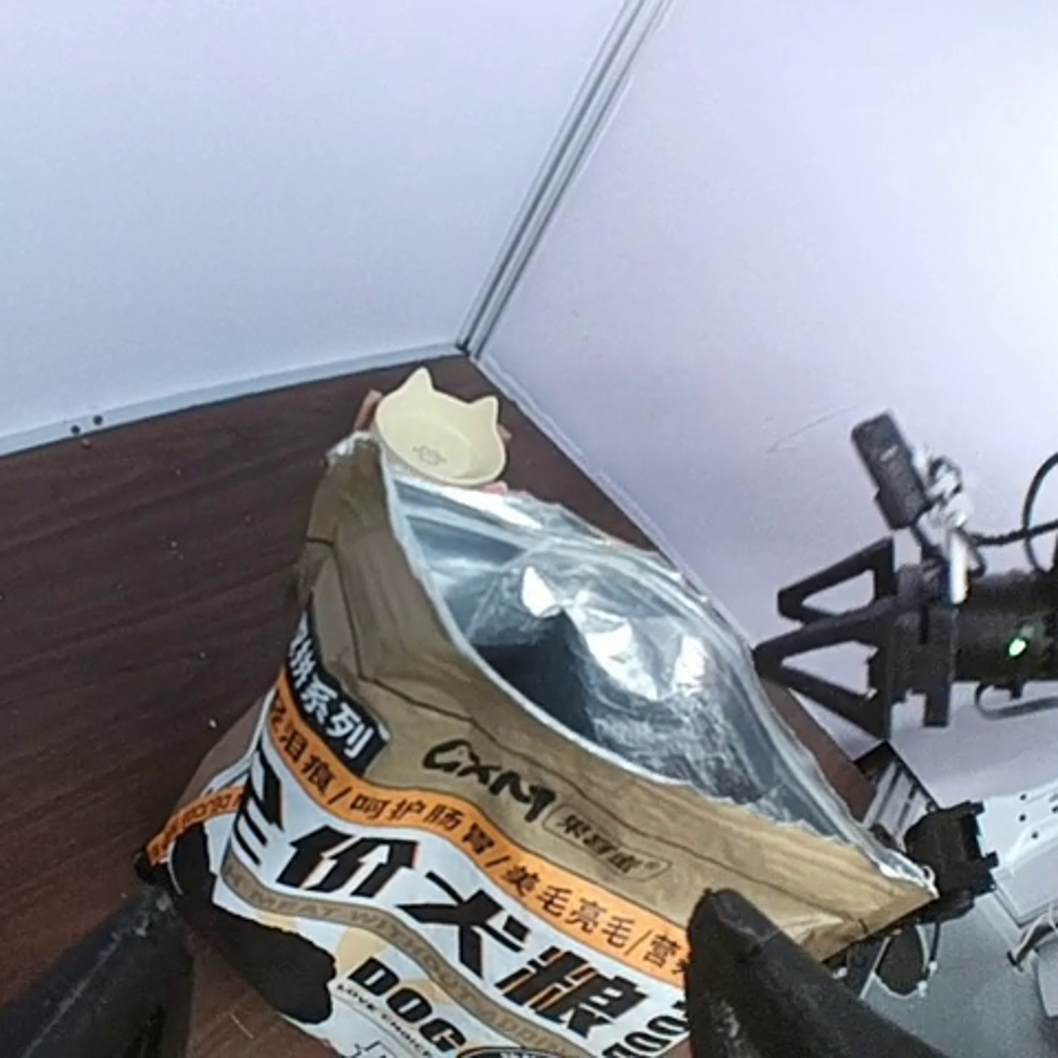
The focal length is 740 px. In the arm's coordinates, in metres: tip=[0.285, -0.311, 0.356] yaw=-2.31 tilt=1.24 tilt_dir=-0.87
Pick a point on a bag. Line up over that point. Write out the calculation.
Bag: at (452, 847)
Spot straight below the gripper: below the image
Gap right in the image ≈ 0.045 m
Gap up in the image ≈ 0.062 m
Image right, in the arm's axes = (cos(yaw), sin(yaw)) = (cos(-2.31), sin(-2.31)) = (-0.674, -0.739)
Image up, in the arm's axes = (-sin(yaw), cos(yaw)) = (0.739, -0.674)
Move = gap right * image right + gap up * image up = 0.045 * (-0.674, -0.739) + 0.062 * (0.739, -0.674) = (0.015, -0.075) m
New position = tip + move = (0.285, -0.311) + (0.015, -0.075) = (0.300, -0.386) m
Length of the move = sqrt(0.015^2 + (-0.075)^2) = 0.076 m
Lined up already (within 0.02 m)? 0.076 >= 0.02, so no
